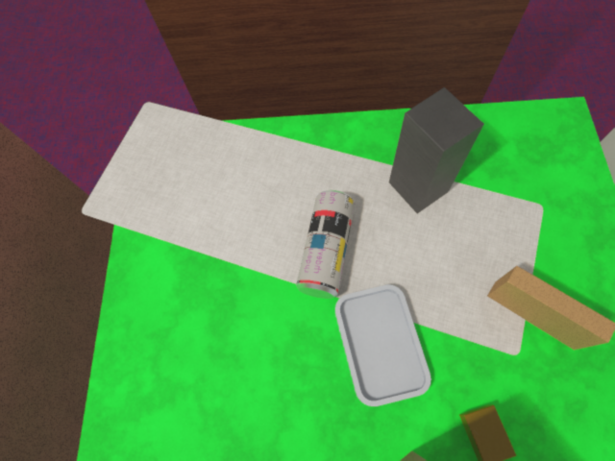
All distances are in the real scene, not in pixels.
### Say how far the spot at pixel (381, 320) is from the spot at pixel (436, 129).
24 cm

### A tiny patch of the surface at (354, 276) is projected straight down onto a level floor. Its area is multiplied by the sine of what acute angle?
90°

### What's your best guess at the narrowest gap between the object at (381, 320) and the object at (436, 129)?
11 cm

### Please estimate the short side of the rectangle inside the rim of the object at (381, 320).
8 cm

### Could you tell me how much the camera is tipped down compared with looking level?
68°

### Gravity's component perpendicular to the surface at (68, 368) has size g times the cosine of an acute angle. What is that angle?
90°

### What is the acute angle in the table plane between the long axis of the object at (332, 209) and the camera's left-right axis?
78°

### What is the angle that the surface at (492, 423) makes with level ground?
0°

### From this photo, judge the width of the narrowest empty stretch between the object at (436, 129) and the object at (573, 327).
13 cm

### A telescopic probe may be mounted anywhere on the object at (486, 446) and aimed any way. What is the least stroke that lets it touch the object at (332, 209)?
19 cm

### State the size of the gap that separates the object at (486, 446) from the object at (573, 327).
11 cm

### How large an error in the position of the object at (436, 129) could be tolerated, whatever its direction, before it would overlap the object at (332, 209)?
7 cm

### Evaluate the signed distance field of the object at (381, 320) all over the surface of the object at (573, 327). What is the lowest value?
10 cm

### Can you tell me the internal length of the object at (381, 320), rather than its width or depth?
12 cm

